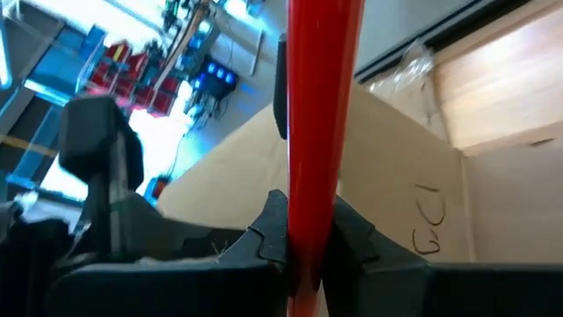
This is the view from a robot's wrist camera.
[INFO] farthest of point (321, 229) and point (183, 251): Point (183, 251).
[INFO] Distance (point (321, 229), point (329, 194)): 11mm.
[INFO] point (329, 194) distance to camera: 63mm.
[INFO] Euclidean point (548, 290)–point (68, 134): 174mm.
